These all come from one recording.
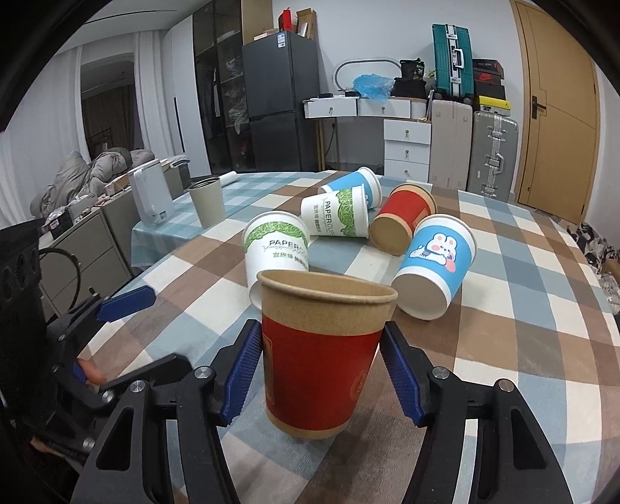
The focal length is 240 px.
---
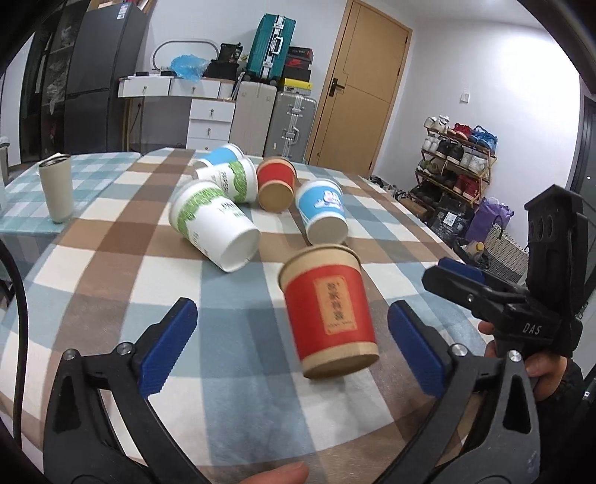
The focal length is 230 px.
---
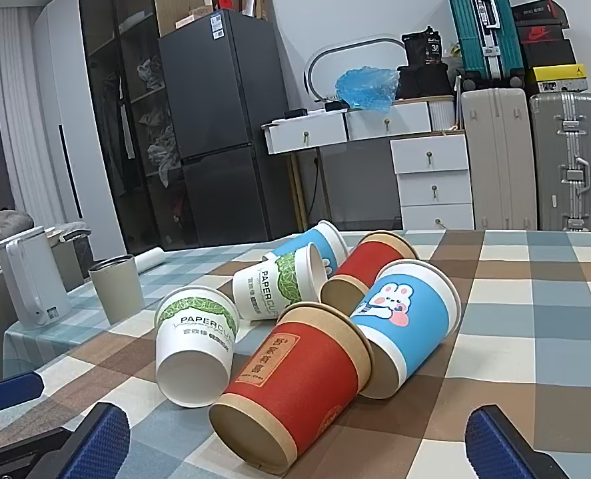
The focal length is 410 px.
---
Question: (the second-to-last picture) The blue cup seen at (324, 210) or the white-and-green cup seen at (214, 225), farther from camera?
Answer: blue cup

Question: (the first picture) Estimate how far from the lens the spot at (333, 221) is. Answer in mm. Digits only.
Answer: 301

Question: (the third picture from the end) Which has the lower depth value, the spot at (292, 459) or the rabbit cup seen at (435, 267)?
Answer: spot at (292, 459)

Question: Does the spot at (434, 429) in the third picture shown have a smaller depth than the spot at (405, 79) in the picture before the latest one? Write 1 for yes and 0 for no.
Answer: 1

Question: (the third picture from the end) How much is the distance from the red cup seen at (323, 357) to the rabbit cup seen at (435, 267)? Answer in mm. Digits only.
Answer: 133

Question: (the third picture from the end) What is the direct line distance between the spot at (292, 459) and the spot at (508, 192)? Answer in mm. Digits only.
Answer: 1974

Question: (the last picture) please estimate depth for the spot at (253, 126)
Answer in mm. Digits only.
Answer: 2182

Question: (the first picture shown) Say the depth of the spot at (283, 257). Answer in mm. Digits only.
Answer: 202

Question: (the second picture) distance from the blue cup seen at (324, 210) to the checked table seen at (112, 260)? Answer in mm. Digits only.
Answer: 290

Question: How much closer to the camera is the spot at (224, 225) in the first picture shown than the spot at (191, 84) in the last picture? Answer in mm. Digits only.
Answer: 1813

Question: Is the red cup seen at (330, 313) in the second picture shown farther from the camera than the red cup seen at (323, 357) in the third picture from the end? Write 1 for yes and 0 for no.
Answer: 1

